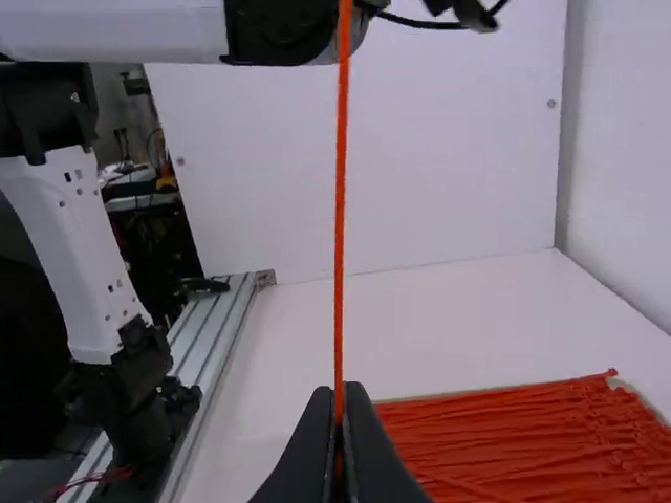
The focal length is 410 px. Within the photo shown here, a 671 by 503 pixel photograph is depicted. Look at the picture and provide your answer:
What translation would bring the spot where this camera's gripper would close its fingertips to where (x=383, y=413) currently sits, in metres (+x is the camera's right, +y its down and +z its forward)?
(0.058, 0.164, 0.423)

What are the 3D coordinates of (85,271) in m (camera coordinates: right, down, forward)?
(-0.218, 0.014, 0.353)

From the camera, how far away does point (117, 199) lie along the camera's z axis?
1.709m

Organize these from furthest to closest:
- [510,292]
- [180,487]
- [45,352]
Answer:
[45,352] → [510,292] → [180,487]

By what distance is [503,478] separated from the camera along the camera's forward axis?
0.411m

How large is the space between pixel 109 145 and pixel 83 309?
154.0 centimetres

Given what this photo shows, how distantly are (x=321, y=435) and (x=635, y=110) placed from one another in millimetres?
773

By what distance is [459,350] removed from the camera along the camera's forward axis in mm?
621

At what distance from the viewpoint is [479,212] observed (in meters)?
0.859

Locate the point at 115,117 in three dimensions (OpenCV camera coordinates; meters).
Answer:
(-0.873, -0.547, 1.611)

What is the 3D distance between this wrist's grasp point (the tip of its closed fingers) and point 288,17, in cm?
19.6

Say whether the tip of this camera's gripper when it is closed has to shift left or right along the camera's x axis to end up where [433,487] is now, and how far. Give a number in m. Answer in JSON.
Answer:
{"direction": "right", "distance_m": 0.097}

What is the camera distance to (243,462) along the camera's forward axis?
49.0 centimetres

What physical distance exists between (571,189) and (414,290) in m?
0.386

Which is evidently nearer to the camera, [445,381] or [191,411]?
[191,411]

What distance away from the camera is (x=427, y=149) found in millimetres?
808

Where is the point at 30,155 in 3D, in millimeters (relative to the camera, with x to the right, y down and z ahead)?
(-230, -76, 306)

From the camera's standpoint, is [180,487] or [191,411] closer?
[180,487]

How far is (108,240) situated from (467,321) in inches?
21.39

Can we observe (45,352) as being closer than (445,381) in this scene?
No

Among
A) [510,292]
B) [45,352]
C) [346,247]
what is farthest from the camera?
[45,352]

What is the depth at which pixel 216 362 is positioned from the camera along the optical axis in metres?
0.625

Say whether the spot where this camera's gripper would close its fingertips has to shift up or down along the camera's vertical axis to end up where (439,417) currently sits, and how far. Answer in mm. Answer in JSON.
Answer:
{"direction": "down", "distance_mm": 162}

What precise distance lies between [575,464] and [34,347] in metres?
1.308

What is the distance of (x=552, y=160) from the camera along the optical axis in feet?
2.692

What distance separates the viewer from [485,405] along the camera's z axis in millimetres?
503

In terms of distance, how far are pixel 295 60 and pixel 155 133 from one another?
5.737 ft
